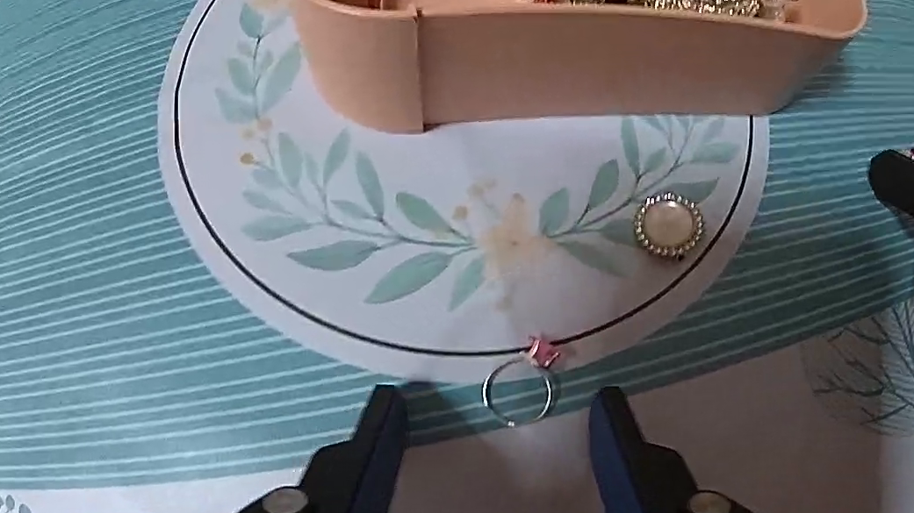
**Seen from the camera, does reaching the pink stone from its left put the hand between the round pearl brooch and the pink stone?**
No.

**Which of the pink stone or the round pearl brooch would a wiper moving upward from the image's bottom border reach sooner?**
The pink stone.

**Between the round pearl brooch and the pink stone, which would max() with key set to pixel x return, the pink stone or the round pearl brooch?**
The round pearl brooch.

